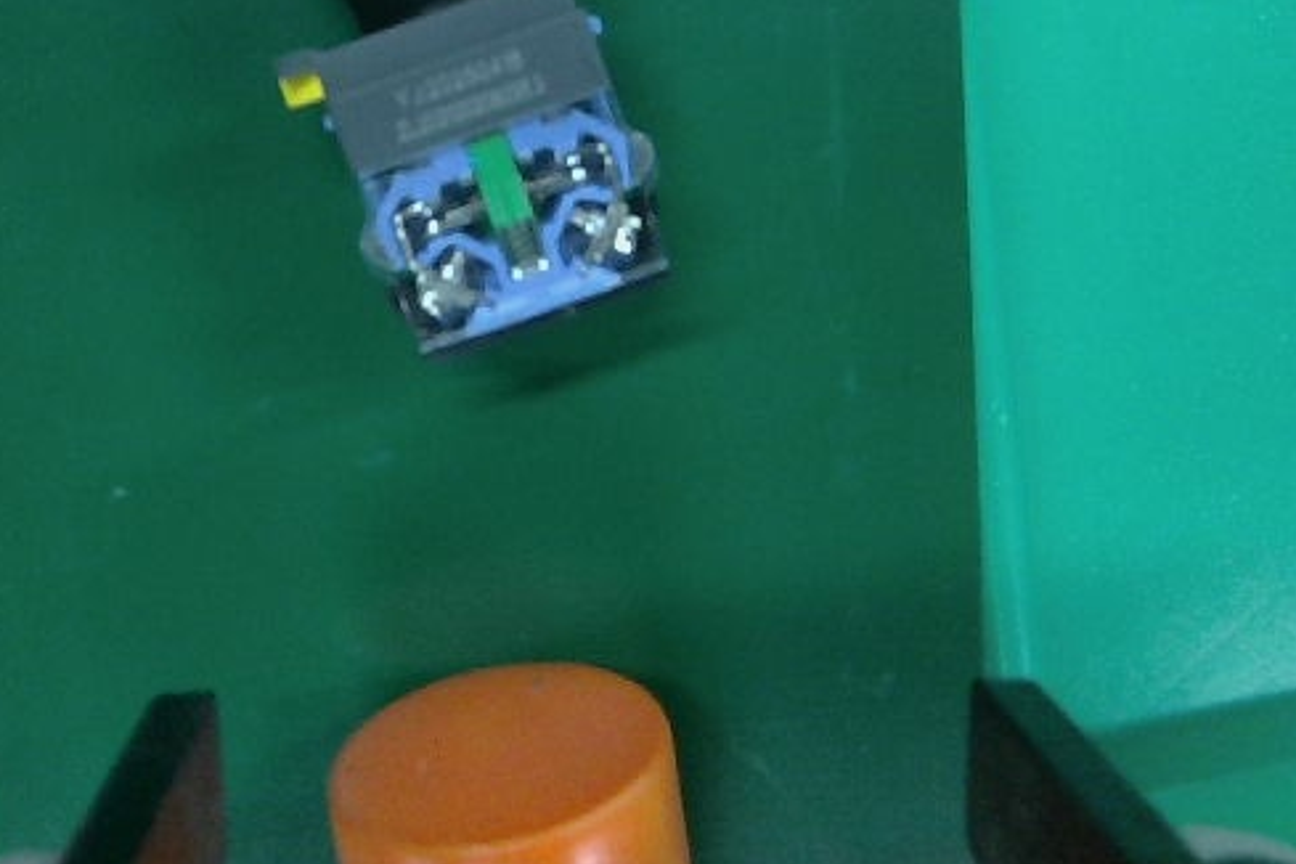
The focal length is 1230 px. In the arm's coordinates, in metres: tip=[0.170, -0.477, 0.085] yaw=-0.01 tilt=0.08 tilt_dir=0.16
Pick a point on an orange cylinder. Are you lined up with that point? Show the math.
Orange cylinder: at (504, 759)
Going straight down, the gripper lands at: (586, 714)
Gap right in the image ~ -0.011 m
Gap up in the image ~ -0.004 m
Image right, in the arm's axes = (cos(yaw), sin(yaw)) = (cos(-0.01), sin(-0.01)) = (1.000, -0.010)
Image up, in the arm's axes = (-sin(yaw), cos(yaw)) = (0.010, 1.000)
Move = gap right * image right + gap up * image up = -0.011 * (1.000, -0.010) + (-0.004) * (0.010, 1.000) = (-0.011, -0.004) m
New position = tip + move = (0.170, -0.477) + (-0.011, -0.004) = (0.159, -0.481) m
Length of the move = sqrt((-0.011)**2 + (-0.004)**2) = 0.012 m
Lined up (within 0.02 m)? 0.012 < 0.02, so yes
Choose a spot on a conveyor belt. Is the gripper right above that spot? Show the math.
Conveyor belt: at (96, 428)
Going straight down, the gripper lands at: (586, 714)
Gap right in the image ~ -0.064 m
Gap up in the image ~ 0.036 m
Image right, in the arm's axes = (cos(yaw), sin(yaw)) = (cos(-0.01), sin(-0.01)) = (1.000, -0.010)
Image up, in the arm's axes = (-sin(yaw), cos(yaw)) = (0.010, 1.000)
Move = gap right * image right + gap up * image up = -0.064 * (1.000, -0.010) + 0.036 * (0.010, 1.000) = (-0.064, 0.037) m
New position = tip + move = (0.170, -0.477) + (-0.064, 0.037) = (0.106, -0.440) m
Length of the move = sqrt((-0.064)**2 + 0.037**2) = 0.074 m
Lined up (within 0.02 m)? 0.074 >= 0.02, so no
